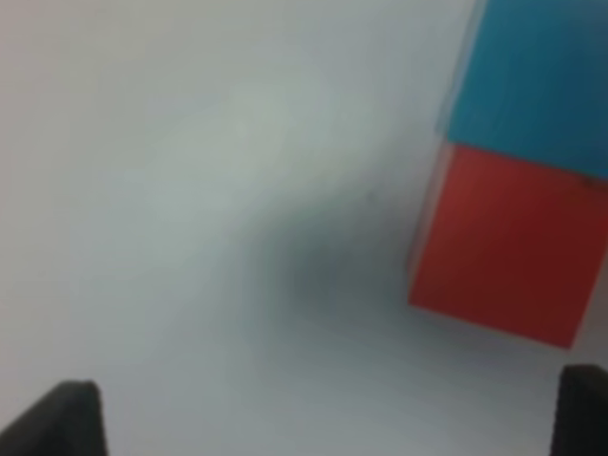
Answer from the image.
Prompt: Suppose a sheet of paper hides the photo's right half. Would most of the red cube near [509, 243] be hidden?
Response: Yes

Prompt: Is it false that the red cube near [509, 243] sits left of the photo's centre?
Response: Yes

Prompt: Rejecting the object shown higher in the frame, which of the red cube near [509, 243] or the blue cube near [555, 71] would be chosen?
Response: The red cube

